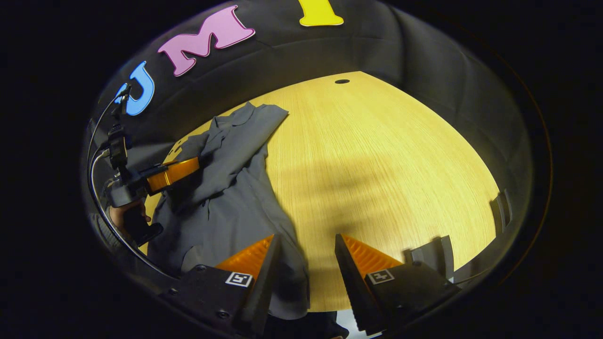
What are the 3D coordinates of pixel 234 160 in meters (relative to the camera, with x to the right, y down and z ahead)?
(-0.125, -0.026, 0.255)

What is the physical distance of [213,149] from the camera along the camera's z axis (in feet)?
1.286

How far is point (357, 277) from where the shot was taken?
67mm

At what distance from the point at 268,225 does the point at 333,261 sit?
9.5cm

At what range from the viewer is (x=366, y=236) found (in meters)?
0.147

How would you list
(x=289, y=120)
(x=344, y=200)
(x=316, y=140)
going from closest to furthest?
(x=344, y=200)
(x=316, y=140)
(x=289, y=120)

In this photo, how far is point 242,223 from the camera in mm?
197

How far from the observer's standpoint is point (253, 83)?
0.492m

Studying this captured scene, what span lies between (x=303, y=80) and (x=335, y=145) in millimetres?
478

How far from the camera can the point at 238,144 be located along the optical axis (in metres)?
0.308

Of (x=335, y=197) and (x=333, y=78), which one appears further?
(x=333, y=78)

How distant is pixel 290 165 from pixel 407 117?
26.6cm

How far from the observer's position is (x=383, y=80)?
1.546 feet

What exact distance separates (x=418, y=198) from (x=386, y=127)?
0.526 ft

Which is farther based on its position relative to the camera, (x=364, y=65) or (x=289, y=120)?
(x=364, y=65)

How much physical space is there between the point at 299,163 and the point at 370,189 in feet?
0.403

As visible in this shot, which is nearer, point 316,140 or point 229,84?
point 316,140

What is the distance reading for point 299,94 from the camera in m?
0.445

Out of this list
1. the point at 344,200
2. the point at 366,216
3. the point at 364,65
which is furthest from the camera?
the point at 364,65

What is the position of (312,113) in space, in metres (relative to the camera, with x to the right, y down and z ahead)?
(0.024, -0.166, 0.339)

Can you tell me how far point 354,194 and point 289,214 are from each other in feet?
0.299

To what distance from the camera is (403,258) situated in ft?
0.375

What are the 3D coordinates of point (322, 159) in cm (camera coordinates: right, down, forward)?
(3.3, -2.4, 23.8)
